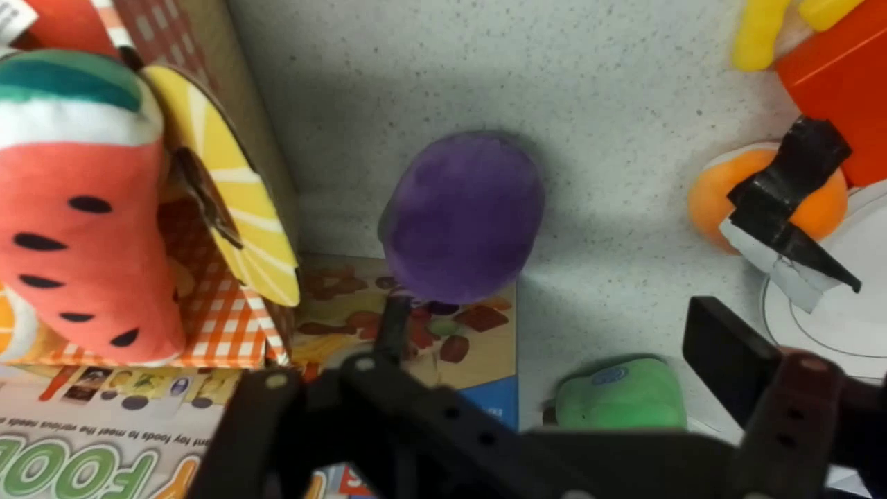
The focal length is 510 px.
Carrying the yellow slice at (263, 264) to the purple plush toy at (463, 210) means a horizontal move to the right in the frame.
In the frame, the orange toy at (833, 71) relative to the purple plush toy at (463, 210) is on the right.
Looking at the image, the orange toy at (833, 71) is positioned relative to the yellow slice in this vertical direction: up.
